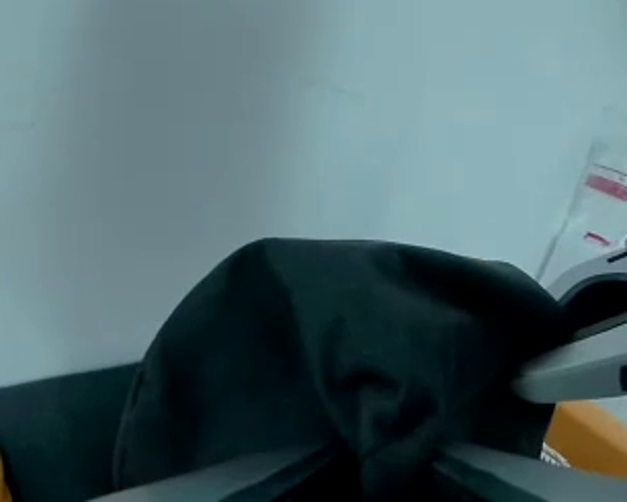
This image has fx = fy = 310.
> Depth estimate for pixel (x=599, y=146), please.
90.0 centimetres
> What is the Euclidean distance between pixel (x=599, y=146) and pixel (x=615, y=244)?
40.4 centimetres
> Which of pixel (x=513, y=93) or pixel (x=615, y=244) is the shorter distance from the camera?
Pixel (x=513, y=93)
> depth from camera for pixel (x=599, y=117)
88.2 centimetres
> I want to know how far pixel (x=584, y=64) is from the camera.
67.4 centimetres
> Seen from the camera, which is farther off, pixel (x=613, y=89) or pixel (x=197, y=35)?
Pixel (x=613, y=89)
